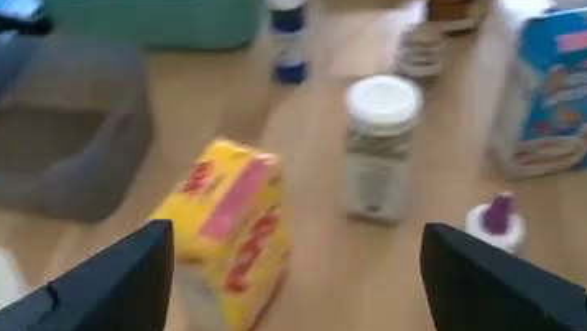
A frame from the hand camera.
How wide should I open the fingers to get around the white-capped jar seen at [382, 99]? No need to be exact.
4 centimeters wide.
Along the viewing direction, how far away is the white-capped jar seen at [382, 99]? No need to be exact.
34 centimeters from the camera.
